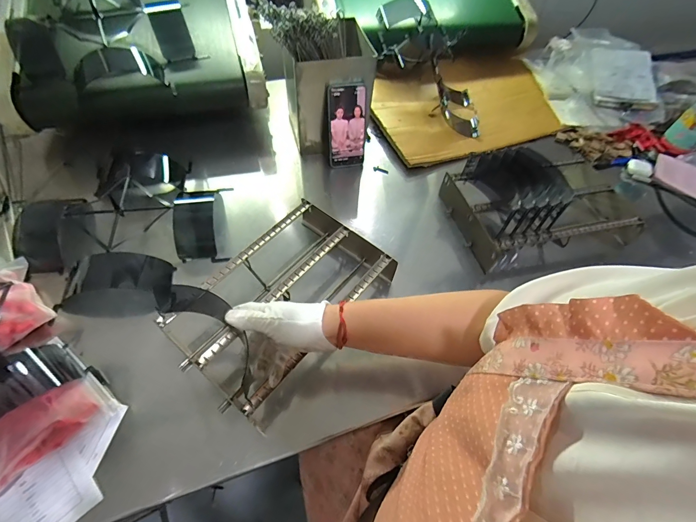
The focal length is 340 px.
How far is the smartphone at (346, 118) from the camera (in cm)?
69.0
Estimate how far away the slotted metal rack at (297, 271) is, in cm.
53.3
